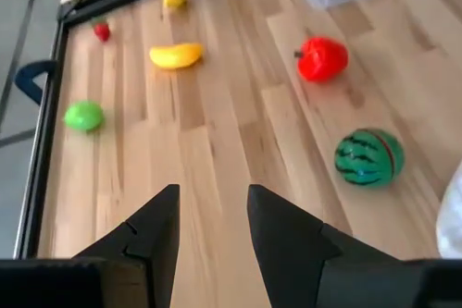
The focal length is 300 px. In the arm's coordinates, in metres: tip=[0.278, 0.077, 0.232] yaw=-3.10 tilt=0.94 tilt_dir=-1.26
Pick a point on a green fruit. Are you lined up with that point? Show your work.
Green fruit: at (369, 159)
Spot straight below the gripper: (285, 282)
Gap right in the image ≈ 0.098 m
Gap up in the image ≈ 0.096 m
Image right, in the arm's axes = (cos(yaw), sin(yaw)) = (cos(-3.10), sin(-3.10)) = (-0.999, -0.042)
Image up, in the arm's axes = (-sin(yaw), cos(yaw)) = (0.042, -0.999)
Move = gap right · image right + gap up · image up = 0.098 · (-0.999, -0.042) + 0.096 · (0.042, -0.999) = (-0.094, -0.100) m
New position = tip + move = (0.278, 0.077) + (-0.094, -0.100) = (0.184, -0.023) m
Distance to move = √((-0.094)² + (-0.100)²) = 0.137 m
Lined up (within 0.02 m)? 0.137 ≥ 0.02, so no
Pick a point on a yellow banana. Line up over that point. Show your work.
Yellow banana: at (176, 56)
Spot straight below the gripper: (285, 282)
Gap right in the image ≈ -0.115 m
Gap up in the image ≈ 0.339 m
Image right, in the arm's axes = (cos(yaw), sin(yaw)) = (cos(-3.10), sin(-3.10)) = (-0.999, -0.042)
Image up, in the arm's axes = (-sin(yaw), cos(yaw)) = (0.042, -0.999)
Move = gap right · image right + gap up · image up = -0.115 · (-0.999, -0.042) + 0.339 · (0.042, -0.999) = (0.129, -0.334) m
New position = tip + move = (0.278, 0.077) + (0.129, -0.334) = (0.407, -0.257) m
Distance to move = √(0.129² + (-0.334)²) = 0.358 m
Lined up to begin with (within 0.02 m)? 0.358 ≥ 0.02, so no
